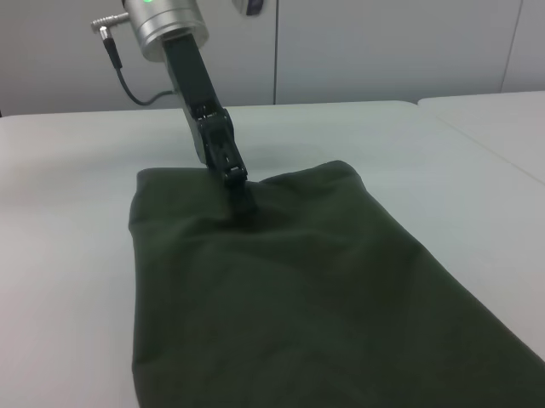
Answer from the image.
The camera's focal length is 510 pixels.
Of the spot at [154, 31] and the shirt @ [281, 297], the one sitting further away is the spot at [154, 31].
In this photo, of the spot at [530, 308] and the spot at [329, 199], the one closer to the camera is the spot at [530, 308].
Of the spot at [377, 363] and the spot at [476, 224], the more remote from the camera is the spot at [476, 224].
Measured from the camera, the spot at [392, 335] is 32.8 cm away.
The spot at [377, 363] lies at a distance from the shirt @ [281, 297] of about 8.2 cm.
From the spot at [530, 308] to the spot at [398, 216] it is 14.7 cm.
